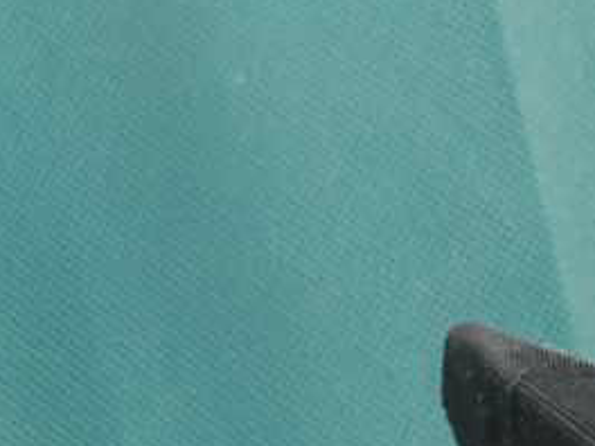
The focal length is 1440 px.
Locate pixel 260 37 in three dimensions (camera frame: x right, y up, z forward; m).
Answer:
(-0.006, 0.031, 0.245)

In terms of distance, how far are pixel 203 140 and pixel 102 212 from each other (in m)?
0.021

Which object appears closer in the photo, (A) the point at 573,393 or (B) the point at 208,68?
(A) the point at 573,393

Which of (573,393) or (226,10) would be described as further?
(226,10)

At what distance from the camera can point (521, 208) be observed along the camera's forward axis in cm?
24.0

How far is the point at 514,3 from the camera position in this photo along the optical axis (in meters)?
0.247

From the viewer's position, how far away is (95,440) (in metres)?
0.230

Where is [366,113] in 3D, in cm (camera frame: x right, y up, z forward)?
(1.1, 1.8, 24.2)

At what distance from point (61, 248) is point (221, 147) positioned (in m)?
0.032

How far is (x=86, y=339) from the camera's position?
234 mm

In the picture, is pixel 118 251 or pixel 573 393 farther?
pixel 118 251

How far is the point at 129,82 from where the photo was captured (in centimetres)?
24.3

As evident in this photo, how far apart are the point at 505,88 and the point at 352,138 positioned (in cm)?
2.6

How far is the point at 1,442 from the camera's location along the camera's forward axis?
230 mm

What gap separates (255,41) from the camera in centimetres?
24.5

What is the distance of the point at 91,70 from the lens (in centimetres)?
24.3

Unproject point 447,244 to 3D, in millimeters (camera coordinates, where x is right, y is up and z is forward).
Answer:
(24, -4, 238)

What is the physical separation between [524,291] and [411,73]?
1.60 inches

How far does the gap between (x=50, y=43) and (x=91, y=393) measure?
60mm

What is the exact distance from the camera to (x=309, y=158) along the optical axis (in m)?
0.241
